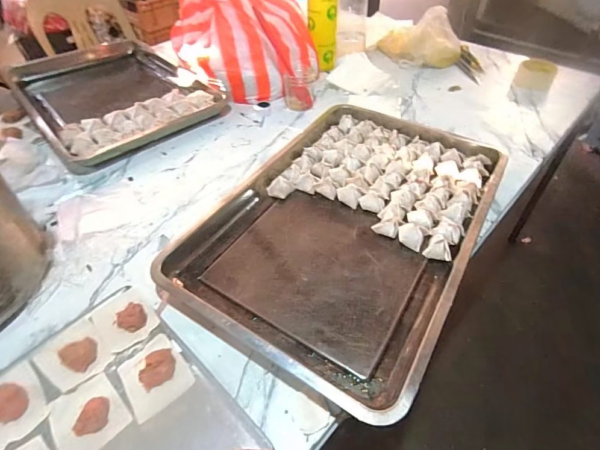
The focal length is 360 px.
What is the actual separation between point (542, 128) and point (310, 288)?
68.8 centimetres

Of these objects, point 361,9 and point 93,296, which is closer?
point 93,296

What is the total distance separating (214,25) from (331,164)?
1.602 ft

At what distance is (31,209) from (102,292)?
26.2 cm

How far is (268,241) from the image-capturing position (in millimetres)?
608

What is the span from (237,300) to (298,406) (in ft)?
0.554

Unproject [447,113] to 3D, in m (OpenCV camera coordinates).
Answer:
(0.378, -0.285, 0.898)

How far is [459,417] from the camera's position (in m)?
1.013

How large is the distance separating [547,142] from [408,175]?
348 mm

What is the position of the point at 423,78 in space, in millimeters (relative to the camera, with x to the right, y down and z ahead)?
(360, -428, 1022)

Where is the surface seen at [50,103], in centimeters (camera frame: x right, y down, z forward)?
(-65.3, -31.9, 94.5)

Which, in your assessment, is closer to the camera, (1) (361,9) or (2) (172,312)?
(2) (172,312)

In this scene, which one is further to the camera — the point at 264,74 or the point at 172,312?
the point at 264,74

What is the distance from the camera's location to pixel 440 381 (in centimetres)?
105.5

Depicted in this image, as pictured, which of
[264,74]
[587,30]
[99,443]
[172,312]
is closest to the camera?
[99,443]

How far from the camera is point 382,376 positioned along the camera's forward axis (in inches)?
17.98

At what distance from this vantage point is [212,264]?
1.899 feet

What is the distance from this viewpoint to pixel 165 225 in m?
0.656

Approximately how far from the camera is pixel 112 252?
0.611 m

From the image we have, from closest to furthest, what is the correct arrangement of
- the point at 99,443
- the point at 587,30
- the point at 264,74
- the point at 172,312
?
the point at 99,443
the point at 172,312
the point at 264,74
the point at 587,30

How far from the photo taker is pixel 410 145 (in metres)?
0.749

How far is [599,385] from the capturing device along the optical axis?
1.128 meters

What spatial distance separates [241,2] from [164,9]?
1.104m
